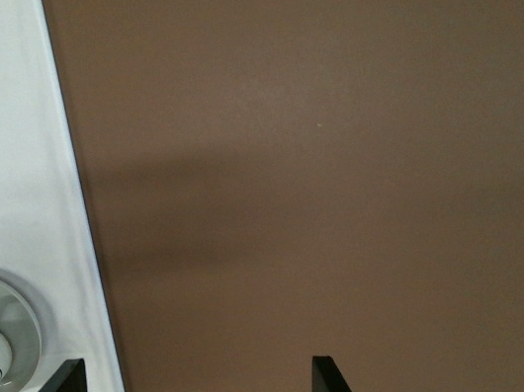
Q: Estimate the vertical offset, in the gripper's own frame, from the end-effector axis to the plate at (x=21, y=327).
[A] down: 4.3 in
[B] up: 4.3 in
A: A
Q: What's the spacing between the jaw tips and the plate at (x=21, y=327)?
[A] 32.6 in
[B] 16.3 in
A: B
